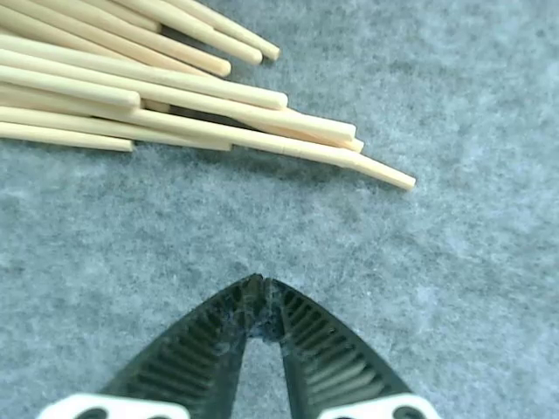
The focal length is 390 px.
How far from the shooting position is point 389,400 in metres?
0.074

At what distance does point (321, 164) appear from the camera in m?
0.144

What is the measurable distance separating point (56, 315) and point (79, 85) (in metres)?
0.082

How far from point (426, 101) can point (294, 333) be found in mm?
99

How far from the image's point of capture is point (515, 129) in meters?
0.144

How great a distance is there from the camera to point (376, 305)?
0.445 feet

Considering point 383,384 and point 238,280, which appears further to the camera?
point 238,280

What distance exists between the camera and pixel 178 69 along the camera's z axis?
14.5cm

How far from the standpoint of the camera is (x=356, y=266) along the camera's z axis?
13.8 centimetres

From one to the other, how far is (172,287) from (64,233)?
0.146ft

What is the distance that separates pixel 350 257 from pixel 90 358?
9.6cm

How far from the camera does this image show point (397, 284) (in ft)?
0.448

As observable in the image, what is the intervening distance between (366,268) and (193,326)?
6.5 cm

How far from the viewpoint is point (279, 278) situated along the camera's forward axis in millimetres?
138

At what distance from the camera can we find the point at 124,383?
0.077 m

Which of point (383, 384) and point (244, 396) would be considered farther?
point (244, 396)

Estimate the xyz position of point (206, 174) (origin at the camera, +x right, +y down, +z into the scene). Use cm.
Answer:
(-3.0, -1.3, 14.4)

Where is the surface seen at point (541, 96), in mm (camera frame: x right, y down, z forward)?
(94, -42, 146)

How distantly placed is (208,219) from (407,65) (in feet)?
0.310

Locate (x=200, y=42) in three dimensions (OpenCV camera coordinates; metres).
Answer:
(-0.034, -0.065, 0.153)
